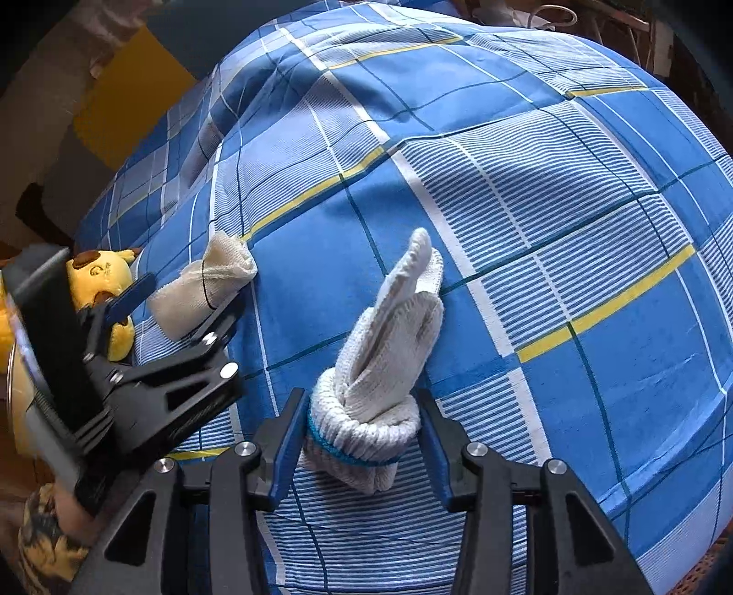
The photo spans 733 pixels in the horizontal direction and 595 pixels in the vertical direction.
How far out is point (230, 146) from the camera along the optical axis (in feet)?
0.911

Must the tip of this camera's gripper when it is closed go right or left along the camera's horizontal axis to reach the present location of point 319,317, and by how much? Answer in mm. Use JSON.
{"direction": "left", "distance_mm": 25}

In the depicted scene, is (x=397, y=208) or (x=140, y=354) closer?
(x=397, y=208)

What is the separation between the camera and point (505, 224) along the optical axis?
13.5 centimetres

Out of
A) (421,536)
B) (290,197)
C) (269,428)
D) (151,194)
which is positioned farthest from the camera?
(151,194)

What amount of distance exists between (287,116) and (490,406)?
32.5 cm

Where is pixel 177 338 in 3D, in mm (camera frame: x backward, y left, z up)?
(-207, 158, -16)

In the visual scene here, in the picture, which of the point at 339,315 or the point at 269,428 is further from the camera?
the point at 339,315

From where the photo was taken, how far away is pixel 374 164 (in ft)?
0.568

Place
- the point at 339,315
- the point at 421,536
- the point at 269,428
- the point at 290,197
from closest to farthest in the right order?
the point at 269,428 < the point at 421,536 < the point at 339,315 < the point at 290,197

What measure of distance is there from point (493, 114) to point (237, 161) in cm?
25.5

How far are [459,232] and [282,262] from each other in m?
0.118

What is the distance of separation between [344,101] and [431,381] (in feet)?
0.830

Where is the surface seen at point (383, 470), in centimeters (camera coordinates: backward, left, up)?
(-9.9, -0.9, -5.9)

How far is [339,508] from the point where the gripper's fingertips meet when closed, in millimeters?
70

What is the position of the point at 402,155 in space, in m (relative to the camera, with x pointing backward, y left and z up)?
(-0.163, -0.028, 0.109)

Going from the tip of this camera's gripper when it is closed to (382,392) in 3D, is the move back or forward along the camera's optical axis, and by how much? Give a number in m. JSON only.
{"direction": "back", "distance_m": 0.036}

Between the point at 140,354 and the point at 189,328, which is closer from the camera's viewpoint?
the point at 189,328

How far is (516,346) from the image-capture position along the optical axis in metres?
0.121

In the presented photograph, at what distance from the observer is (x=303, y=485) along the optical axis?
14.3cm

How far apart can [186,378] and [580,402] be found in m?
0.196

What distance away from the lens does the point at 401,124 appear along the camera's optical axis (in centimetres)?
17.6

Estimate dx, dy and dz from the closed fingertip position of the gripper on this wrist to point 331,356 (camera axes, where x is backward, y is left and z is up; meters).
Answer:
(-0.029, 0.018, 0.016)

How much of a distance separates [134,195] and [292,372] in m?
0.553

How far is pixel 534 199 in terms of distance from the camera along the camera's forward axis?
129 millimetres

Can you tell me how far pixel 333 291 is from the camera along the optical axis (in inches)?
6.58

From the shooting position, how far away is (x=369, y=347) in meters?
0.092
